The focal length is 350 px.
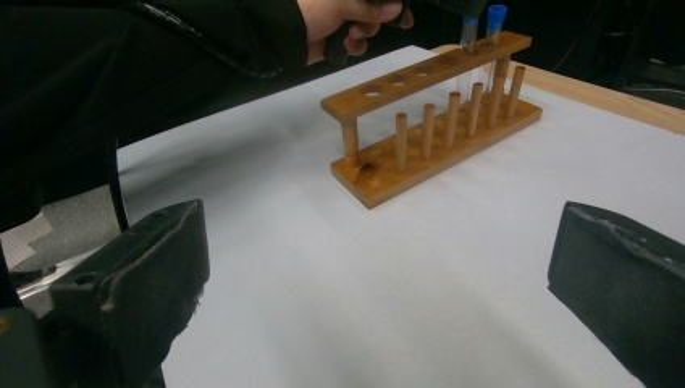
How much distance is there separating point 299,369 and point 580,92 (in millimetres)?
500

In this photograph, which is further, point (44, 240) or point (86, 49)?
point (44, 240)

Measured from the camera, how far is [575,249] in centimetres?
8.0

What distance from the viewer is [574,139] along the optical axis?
0.364m

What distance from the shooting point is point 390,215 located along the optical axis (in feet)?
1.017

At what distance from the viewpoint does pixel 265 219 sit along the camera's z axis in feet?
1.064

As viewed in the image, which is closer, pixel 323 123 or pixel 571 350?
pixel 571 350

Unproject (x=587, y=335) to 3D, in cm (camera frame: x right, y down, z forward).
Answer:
(15.1, 8.6, 21.4)

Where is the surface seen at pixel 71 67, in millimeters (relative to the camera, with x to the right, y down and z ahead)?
(-192, -91, 248)

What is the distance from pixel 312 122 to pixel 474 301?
30.0 cm

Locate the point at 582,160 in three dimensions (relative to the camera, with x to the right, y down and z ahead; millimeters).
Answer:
(233, -33, 336)

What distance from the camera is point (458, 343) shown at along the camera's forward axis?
0.219m

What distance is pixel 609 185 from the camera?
0.308 m

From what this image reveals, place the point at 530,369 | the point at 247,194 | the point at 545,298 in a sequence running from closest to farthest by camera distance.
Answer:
1. the point at 530,369
2. the point at 545,298
3. the point at 247,194

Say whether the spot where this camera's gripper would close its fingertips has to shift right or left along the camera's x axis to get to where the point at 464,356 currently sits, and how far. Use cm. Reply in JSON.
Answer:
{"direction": "right", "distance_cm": 6.6}

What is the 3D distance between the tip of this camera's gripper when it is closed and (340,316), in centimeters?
15.0

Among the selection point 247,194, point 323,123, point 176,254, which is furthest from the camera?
point 323,123

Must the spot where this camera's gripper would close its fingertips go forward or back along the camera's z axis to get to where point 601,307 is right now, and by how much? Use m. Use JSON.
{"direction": "back", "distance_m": 0.038}

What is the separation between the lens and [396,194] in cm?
32.6

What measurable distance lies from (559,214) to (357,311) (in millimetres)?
188

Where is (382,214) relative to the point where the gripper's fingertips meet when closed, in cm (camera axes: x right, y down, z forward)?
(2.7, 0.9, 20.0)

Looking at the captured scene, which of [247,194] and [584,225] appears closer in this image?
[584,225]

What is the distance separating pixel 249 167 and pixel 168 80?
130 millimetres

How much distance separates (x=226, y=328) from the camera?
24.4 centimetres

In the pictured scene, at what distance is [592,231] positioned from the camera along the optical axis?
0.075 meters

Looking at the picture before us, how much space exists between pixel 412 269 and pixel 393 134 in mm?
168

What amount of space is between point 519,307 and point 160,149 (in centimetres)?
42.9
